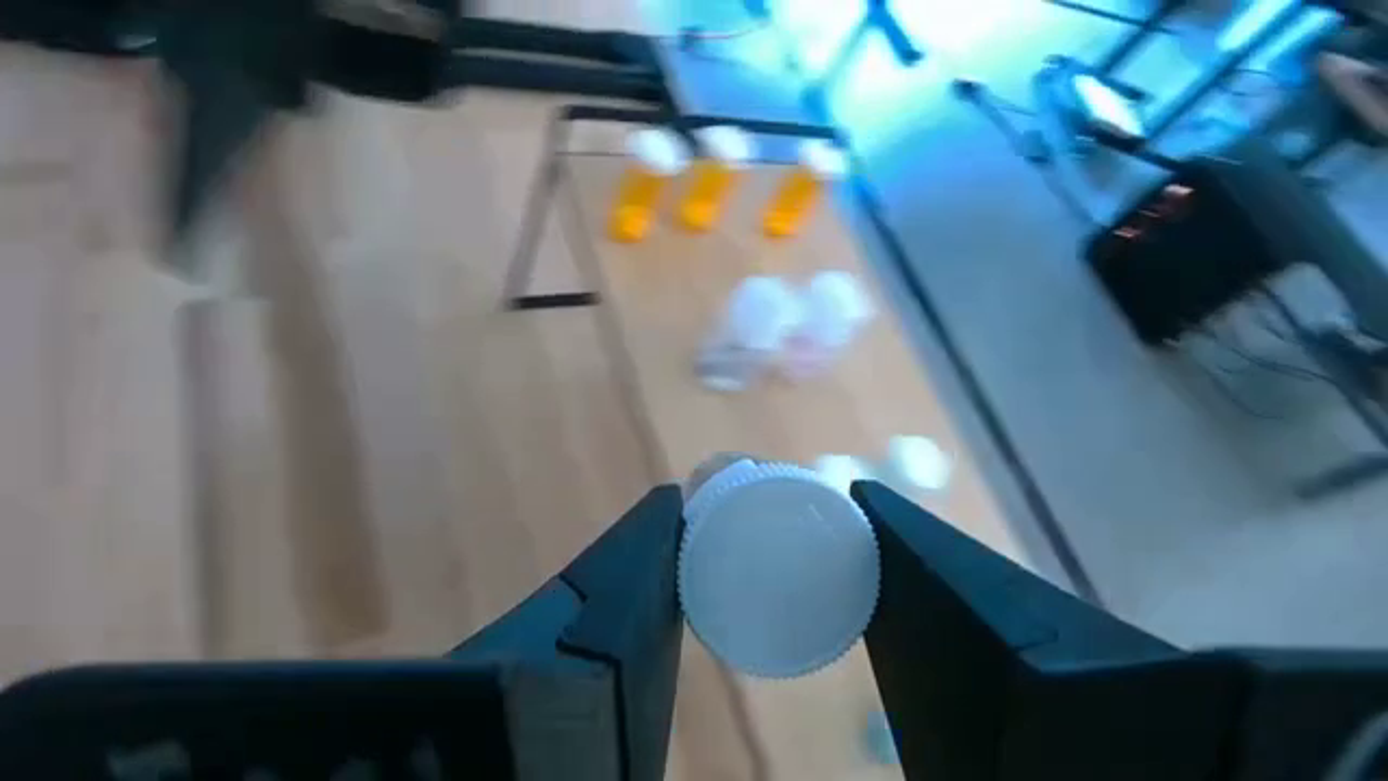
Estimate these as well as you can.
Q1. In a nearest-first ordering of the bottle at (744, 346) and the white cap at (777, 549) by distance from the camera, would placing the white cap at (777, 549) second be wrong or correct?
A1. wrong

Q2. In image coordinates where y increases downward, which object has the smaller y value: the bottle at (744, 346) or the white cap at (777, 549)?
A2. the bottle

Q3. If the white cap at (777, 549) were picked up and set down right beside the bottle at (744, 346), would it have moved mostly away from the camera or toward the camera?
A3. away from the camera

